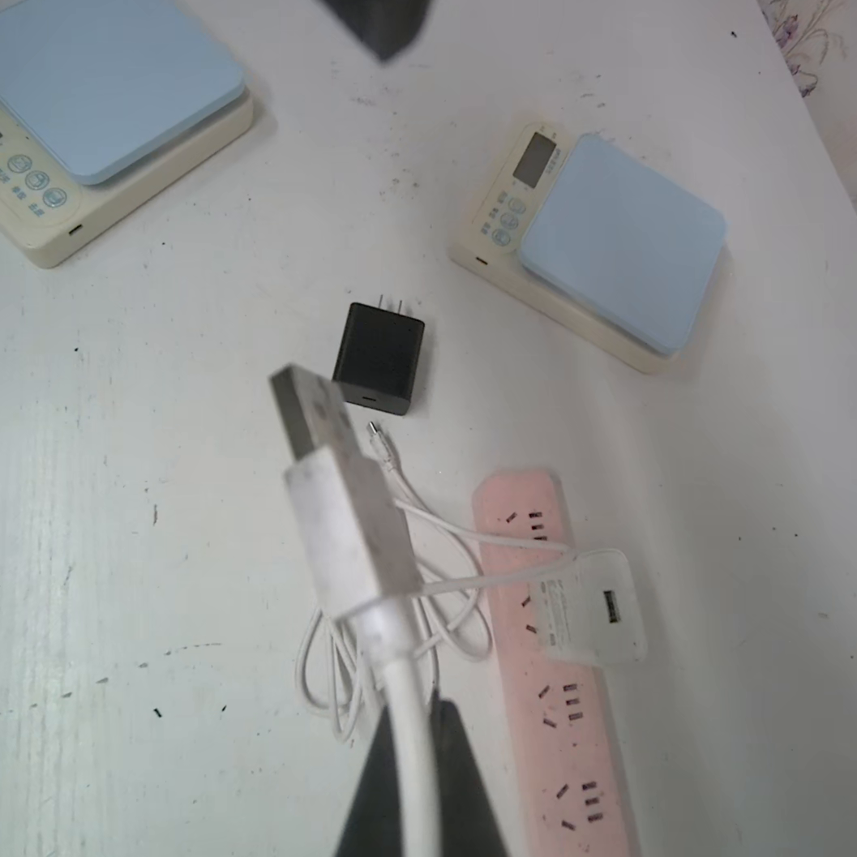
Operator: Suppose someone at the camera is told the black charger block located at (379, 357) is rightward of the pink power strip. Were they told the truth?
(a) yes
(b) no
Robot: b
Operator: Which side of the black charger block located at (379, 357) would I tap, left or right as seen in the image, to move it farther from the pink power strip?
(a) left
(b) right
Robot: b
